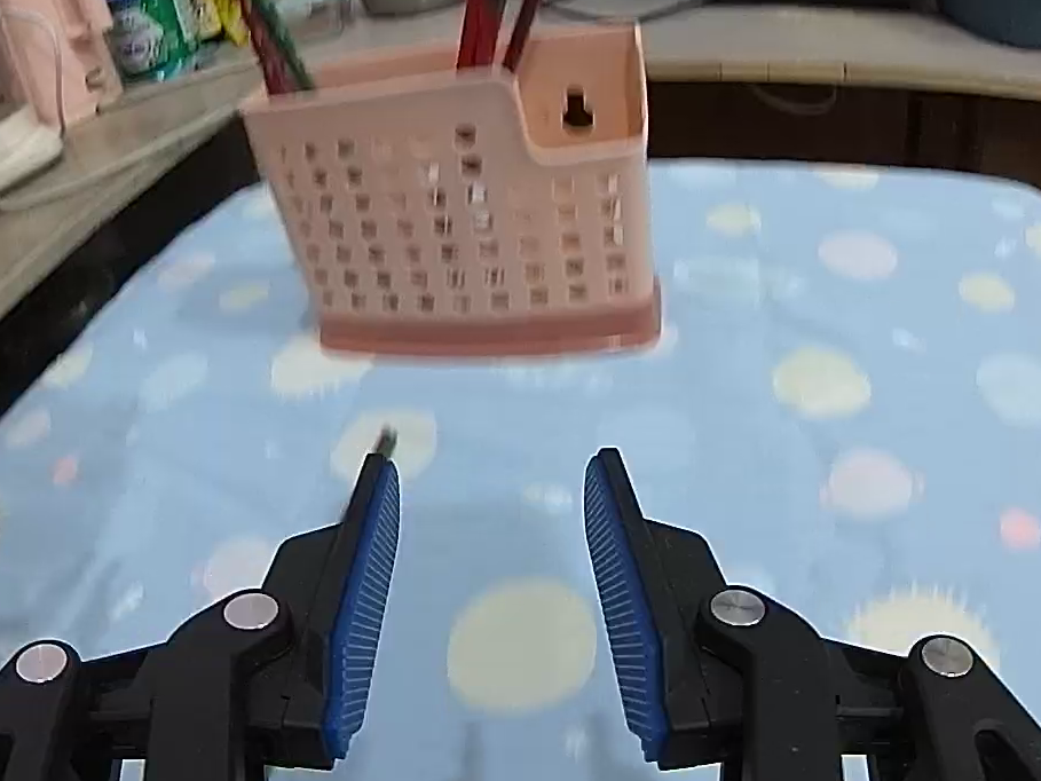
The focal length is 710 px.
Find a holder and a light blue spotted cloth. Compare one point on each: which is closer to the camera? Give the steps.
Holder: pixel (458, 217), depth ~ 32.3 cm
Light blue spotted cloth: pixel (909, 412), depth ~ 27.6 cm
Depths: 27.6 < 32.3
Closer: light blue spotted cloth
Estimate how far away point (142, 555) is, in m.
0.286
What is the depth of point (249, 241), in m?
0.521
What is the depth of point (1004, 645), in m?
0.179
